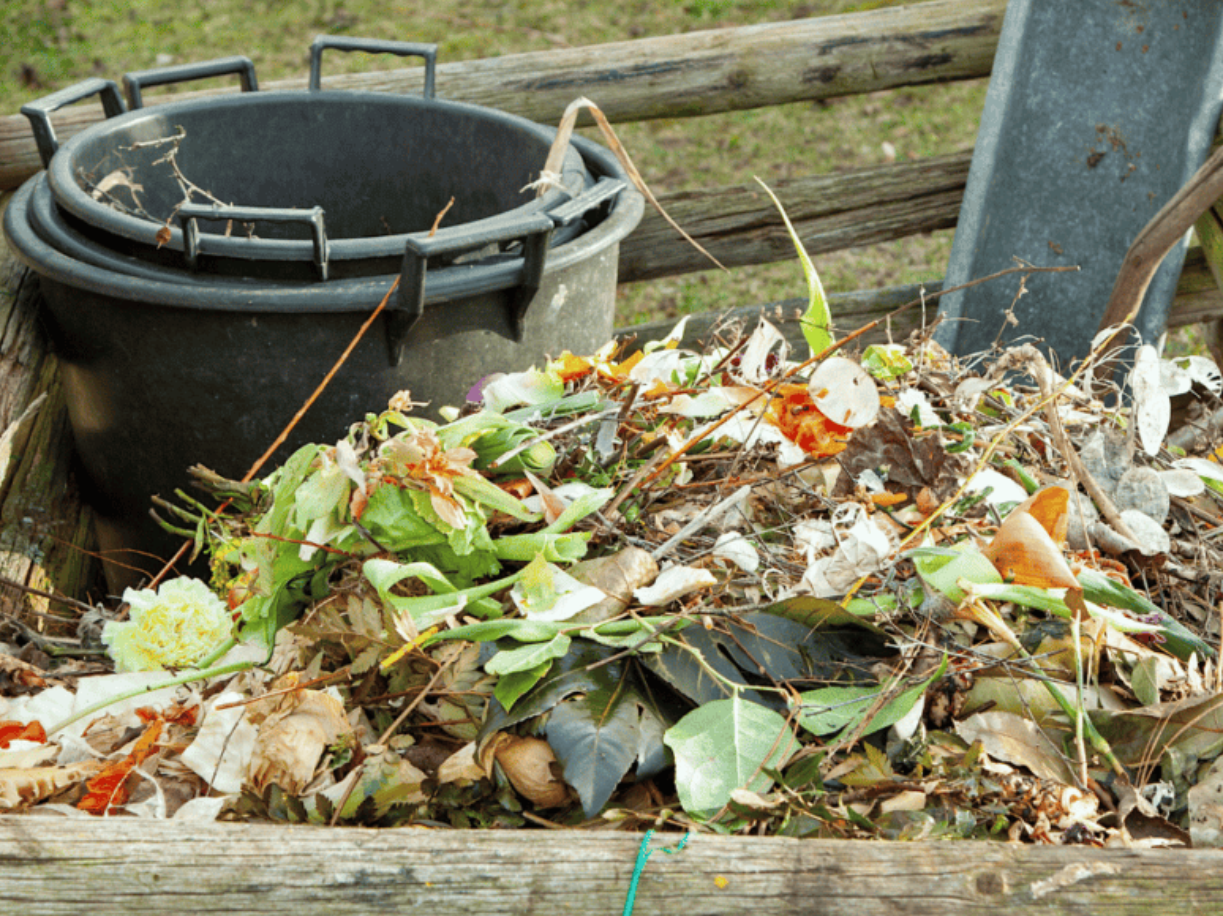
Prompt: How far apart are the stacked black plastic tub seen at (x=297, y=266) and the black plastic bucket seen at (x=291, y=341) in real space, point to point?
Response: 5 cm

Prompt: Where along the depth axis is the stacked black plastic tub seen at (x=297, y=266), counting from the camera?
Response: 126 cm

